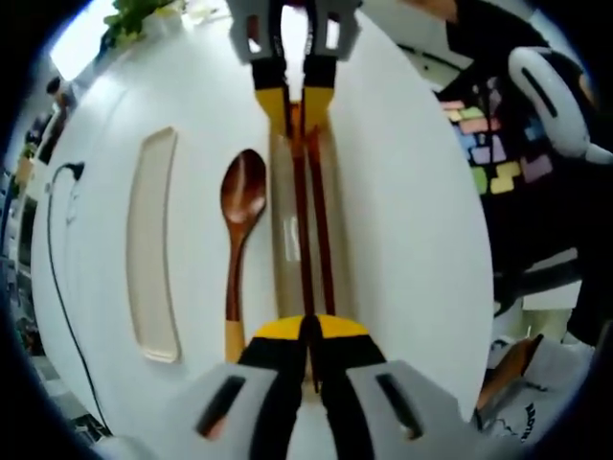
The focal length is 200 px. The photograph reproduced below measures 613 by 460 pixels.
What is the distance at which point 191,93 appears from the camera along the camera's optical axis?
18.6cm

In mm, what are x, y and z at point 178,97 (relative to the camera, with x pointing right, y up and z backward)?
(-182, 178, -185)

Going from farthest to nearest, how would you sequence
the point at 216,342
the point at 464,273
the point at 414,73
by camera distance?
1. the point at 414,73
2. the point at 464,273
3. the point at 216,342

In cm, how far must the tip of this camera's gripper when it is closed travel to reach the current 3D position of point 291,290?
1.7

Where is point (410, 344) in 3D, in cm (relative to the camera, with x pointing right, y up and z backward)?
(8.0, -9.5, -12.7)

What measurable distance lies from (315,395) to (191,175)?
0.21m

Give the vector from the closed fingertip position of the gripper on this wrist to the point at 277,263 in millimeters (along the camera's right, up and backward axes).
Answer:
(-22, 25, -15)

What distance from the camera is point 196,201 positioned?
0.15 metres

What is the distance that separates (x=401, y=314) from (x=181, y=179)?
0.22 m

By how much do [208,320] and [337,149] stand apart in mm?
178

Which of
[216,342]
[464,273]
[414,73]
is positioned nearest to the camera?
[216,342]

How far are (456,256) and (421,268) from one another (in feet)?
0.14

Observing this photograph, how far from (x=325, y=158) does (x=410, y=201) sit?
0.268 ft

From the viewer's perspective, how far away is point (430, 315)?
133 mm

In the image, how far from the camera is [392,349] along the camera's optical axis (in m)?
0.13

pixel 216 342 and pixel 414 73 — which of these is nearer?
pixel 216 342

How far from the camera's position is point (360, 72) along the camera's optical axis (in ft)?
0.66

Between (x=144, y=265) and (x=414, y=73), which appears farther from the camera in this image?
(x=414, y=73)

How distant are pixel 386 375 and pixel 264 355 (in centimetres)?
4.5

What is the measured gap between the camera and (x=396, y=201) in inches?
6.13

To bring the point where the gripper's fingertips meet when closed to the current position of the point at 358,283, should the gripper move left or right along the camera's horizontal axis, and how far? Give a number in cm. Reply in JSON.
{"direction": "right", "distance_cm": 3.7}

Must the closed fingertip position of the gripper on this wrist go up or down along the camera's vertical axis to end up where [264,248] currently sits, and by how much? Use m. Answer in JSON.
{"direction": "up", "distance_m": 0.035}

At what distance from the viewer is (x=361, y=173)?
0.526 ft

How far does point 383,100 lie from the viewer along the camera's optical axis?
187 millimetres

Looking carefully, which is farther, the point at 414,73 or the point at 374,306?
the point at 414,73

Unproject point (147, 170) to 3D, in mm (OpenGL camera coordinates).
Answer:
(-178, 62, -155)

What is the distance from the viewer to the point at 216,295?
13.2 centimetres
